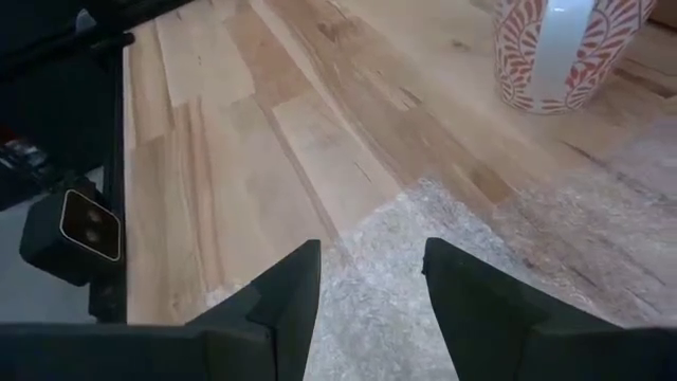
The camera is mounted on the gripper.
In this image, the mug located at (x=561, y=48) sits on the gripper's right.
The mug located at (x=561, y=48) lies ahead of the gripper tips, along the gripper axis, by 10 cm.
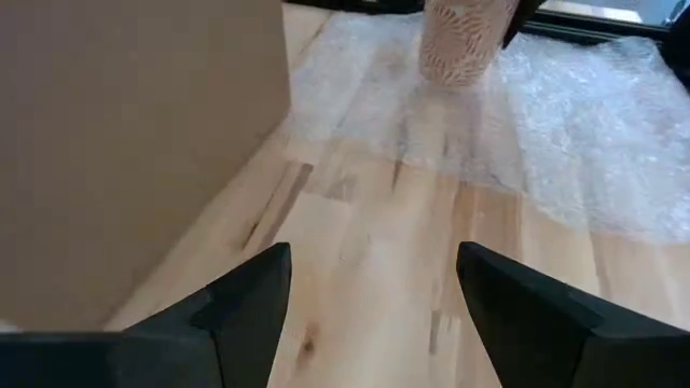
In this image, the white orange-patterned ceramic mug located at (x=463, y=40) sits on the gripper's right.
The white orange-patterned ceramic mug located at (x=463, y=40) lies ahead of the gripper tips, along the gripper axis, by 26 cm.
